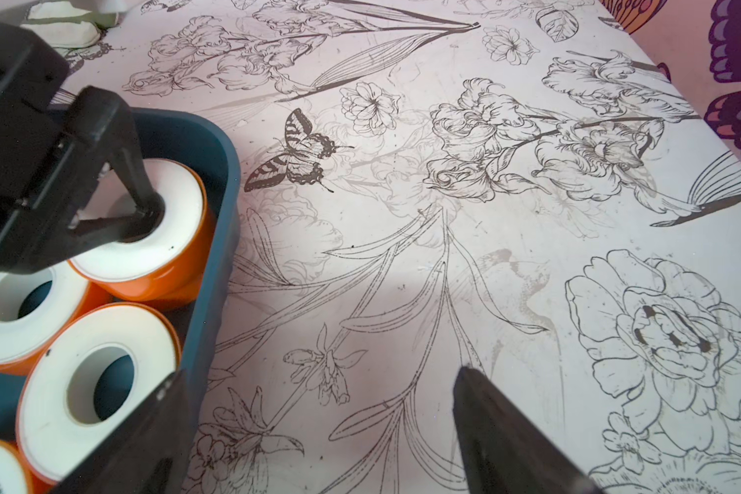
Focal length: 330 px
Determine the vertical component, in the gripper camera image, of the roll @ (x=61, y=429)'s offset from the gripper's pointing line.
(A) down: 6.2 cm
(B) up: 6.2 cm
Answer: (A)
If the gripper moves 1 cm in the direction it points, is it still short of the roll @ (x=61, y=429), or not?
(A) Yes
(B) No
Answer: (A)
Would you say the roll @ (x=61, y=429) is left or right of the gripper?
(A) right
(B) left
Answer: (B)
